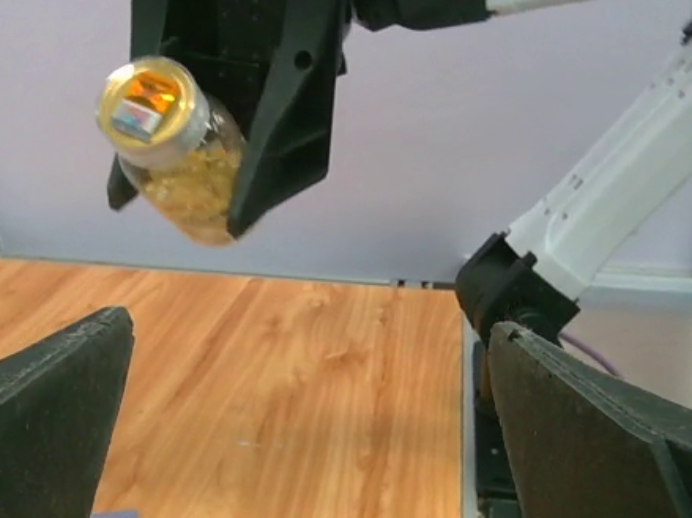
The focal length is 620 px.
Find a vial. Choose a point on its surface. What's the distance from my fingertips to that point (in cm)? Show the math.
Where the fingertips would meet: at (307, 329), depth ~ 14.9 cm
Vial: at (177, 140), depth ~ 22.5 cm
Forward = object depth - fingertip depth = 22.5 - 14.9 = 7.6 cm
Right of the fingertips ~ -4.8 cm
Down from the fingertips ~ -6.0 cm
Total distance = sqrt(forward**2 + right**2 + down**2) = sqrt(7.6**2 + (-4.8)**2 + (-6.0)**2) = 10.8 cm
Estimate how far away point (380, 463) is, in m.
0.48
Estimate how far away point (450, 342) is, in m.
0.63
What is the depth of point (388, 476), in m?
0.47
